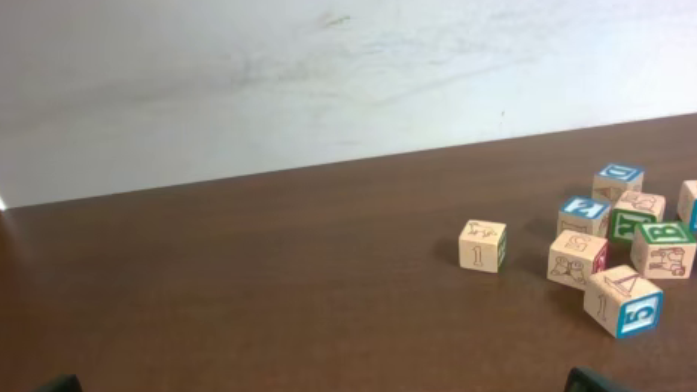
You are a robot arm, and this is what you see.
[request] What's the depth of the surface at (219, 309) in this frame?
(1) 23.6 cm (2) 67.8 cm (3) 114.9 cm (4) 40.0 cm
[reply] (4) 40.0 cm
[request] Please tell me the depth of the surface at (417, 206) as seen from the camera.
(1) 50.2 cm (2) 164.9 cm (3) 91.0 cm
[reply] (1) 50.2 cm
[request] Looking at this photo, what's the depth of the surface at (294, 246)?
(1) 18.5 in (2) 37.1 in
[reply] (1) 18.5 in
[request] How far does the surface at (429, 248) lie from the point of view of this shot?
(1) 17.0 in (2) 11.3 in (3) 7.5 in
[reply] (1) 17.0 in
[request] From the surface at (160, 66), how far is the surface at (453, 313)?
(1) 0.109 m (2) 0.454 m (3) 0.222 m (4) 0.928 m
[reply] (2) 0.454 m
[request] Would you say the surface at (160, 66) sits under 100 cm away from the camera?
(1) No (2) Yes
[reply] (2) Yes
